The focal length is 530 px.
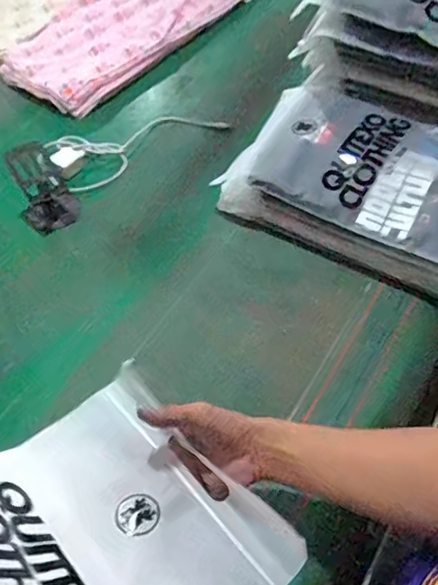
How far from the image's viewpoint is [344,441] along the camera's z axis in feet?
1.519

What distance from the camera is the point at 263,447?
0.469 meters

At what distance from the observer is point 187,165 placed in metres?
0.871

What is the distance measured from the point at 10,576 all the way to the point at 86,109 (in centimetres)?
81.6

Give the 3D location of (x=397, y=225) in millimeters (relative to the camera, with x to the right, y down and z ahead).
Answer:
(228, -84, 666)

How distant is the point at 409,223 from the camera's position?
25.91 inches

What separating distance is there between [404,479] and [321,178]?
426mm

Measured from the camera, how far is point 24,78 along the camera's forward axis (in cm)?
98.3

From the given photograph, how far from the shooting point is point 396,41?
740mm

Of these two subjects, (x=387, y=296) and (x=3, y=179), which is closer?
(x=387, y=296)

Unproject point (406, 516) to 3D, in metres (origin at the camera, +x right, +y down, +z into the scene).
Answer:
(0.157, 0.186, 0.412)

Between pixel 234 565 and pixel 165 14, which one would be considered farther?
pixel 165 14

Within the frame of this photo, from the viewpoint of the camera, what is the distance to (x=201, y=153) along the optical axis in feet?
2.901

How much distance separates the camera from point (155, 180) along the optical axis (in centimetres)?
86.9

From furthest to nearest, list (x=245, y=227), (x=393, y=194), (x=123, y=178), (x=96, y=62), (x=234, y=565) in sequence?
1. (x=96, y=62)
2. (x=123, y=178)
3. (x=245, y=227)
4. (x=393, y=194)
5. (x=234, y=565)

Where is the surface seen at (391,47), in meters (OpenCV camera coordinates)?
(0.241, -0.337, 0.752)

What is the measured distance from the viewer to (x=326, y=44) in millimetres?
808

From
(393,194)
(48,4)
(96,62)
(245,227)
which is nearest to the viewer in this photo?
(393,194)

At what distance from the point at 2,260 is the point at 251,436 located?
0.518m

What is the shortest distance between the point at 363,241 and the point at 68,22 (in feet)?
2.481

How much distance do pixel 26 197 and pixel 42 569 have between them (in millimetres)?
575

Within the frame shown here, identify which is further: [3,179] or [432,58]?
[3,179]

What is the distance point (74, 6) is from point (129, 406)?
94.9 cm
